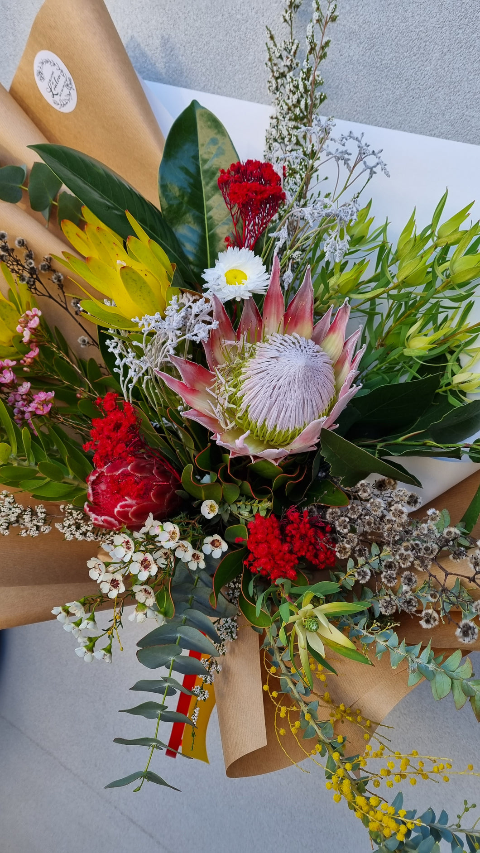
Operator: distance camera the dark green leaf at pixel [196, 184]
Robot: approx. 54.8 cm
Operator: How wide should I open the fingers to get around the yellow leucadendron at pixel [118, 272]?
Robot: approx. 9.6 cm
Operator: How wide do my fingers need to spread to hold the white protea center at pixel [282, 387]?
Robot: approx. 7.9 cm
